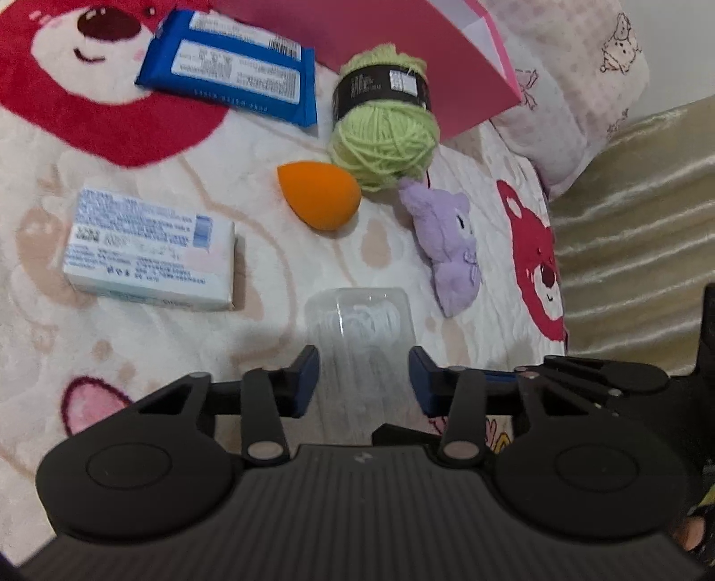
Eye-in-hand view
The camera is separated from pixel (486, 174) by 39.8 centimetres.
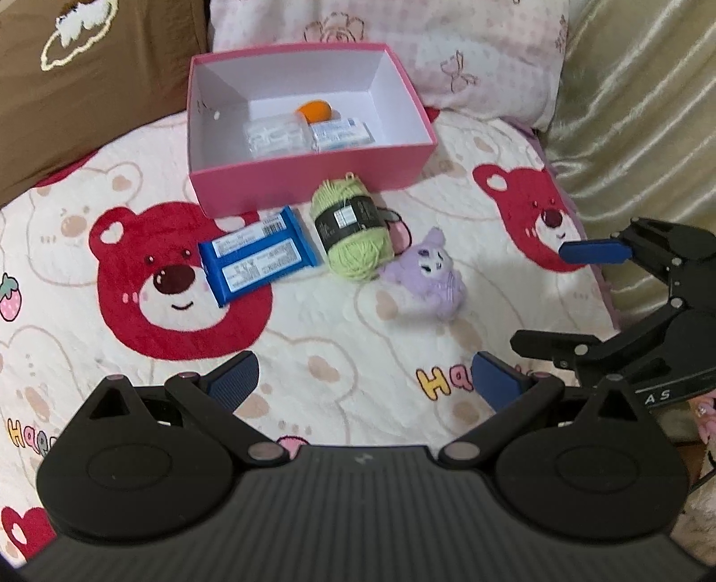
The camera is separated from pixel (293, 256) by 38.1 centimetres.
